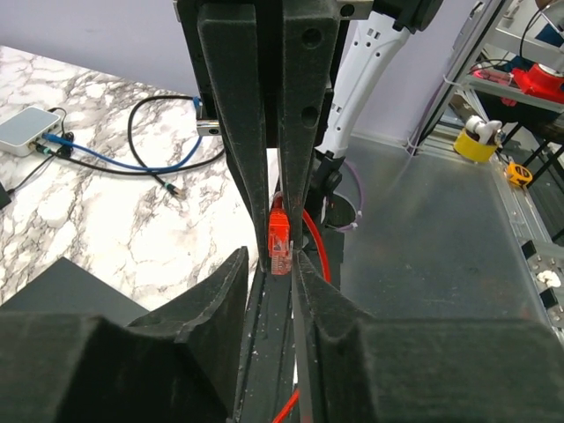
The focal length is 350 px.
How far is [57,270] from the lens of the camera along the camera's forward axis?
1.486ft

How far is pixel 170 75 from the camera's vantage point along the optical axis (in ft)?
2.631

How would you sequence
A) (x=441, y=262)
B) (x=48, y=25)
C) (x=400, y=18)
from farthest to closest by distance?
(x=48, y=25)
(x=441, y=262)
(x=400, y=18)

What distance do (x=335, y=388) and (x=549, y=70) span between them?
4.892 ft

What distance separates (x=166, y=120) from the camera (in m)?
0.731

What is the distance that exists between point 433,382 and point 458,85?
82.0 centimetres

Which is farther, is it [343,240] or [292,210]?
[343,240]

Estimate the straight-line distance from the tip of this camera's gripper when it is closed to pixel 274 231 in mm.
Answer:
15

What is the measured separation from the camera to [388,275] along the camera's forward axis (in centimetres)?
59.0

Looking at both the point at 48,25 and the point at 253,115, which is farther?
the point at 48,25

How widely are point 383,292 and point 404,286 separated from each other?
42mm

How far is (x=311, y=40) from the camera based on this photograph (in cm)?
13.3

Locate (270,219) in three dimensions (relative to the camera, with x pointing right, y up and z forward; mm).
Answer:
(-6, -2, 164)

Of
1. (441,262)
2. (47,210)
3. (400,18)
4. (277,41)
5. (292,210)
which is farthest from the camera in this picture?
(441,262)

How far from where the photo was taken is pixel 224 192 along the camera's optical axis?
635 millimetres

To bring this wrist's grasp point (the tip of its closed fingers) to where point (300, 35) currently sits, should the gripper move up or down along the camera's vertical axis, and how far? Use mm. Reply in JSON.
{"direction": "up", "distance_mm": 86}

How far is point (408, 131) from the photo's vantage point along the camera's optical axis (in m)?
0.833

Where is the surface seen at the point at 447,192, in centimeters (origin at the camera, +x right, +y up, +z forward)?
(36.4, 5.2, 76.8)

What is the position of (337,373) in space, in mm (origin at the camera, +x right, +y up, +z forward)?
(6, -19, 41)

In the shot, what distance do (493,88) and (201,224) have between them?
1.138 m

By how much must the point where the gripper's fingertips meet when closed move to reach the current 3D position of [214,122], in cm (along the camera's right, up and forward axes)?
(-3.4, 7.2, 5.0)

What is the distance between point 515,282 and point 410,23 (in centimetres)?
50.7

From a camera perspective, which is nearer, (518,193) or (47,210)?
(47,210)

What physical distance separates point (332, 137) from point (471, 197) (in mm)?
452

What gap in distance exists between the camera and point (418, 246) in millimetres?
648

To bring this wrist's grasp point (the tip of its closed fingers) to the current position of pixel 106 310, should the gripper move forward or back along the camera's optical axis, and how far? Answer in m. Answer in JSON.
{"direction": "forward", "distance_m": 0.284}

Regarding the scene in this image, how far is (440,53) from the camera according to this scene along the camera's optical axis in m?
0.697
